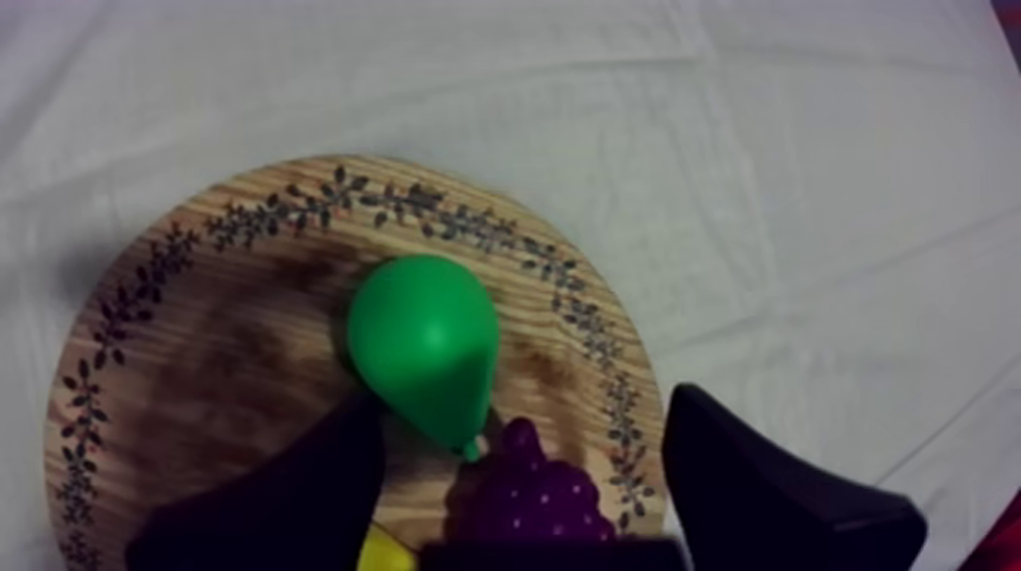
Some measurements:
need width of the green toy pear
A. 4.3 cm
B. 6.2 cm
B
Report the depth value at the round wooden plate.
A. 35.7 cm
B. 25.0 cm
B
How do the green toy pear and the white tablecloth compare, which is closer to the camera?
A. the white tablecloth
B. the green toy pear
B
